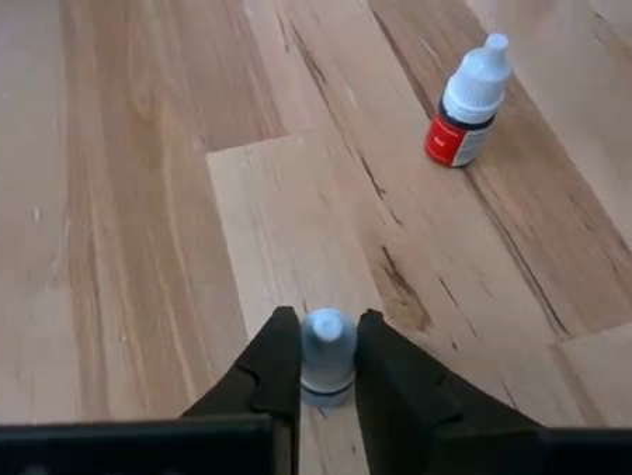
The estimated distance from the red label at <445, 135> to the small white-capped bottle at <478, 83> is 0.02 m.
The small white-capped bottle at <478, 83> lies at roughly 0.13 m from the camera.
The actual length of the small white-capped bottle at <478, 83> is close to 0.05 m.
